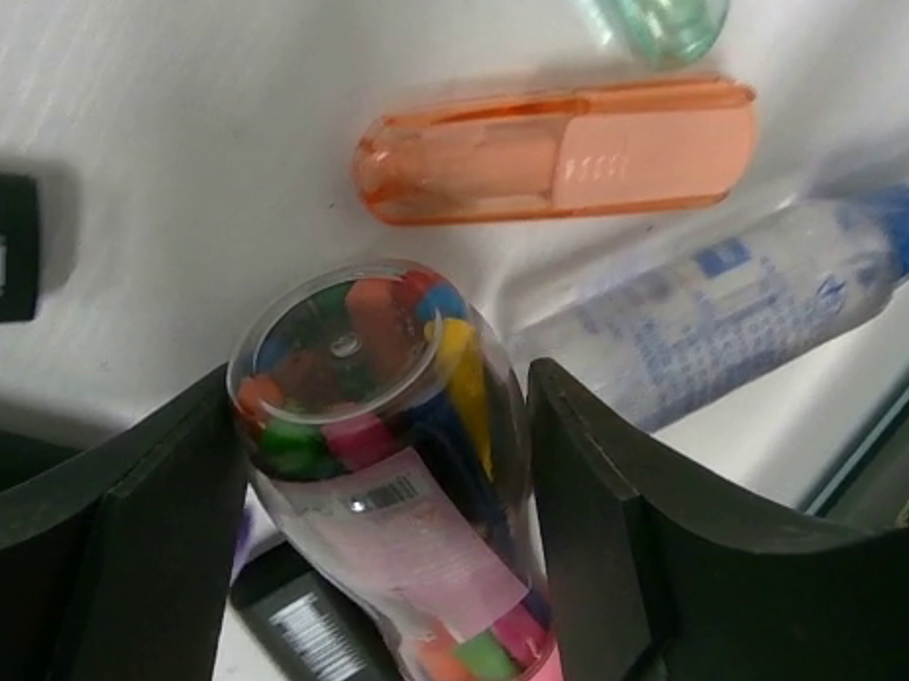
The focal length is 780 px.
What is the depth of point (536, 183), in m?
0.141
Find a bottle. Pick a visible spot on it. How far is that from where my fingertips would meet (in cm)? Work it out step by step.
Where the fingertips would meet: at (390, 379), depth ≈ 14.9 cm
Bottle: at (703, 322), depth ≈ 15.7 cm
Forward = object depth - fingertip depth = 15.7 - 14.9 = 0.8 cm
Right of the fingertips ≈ 6.3 cm
Down from the fingertips ≈ -1.0 cm
Distance = √(forward² + right² + down²) = √(0.8² + 6.3² + (-1.0)²) = 6.4 cm
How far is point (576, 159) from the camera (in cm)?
14.3
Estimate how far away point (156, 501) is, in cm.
9.2
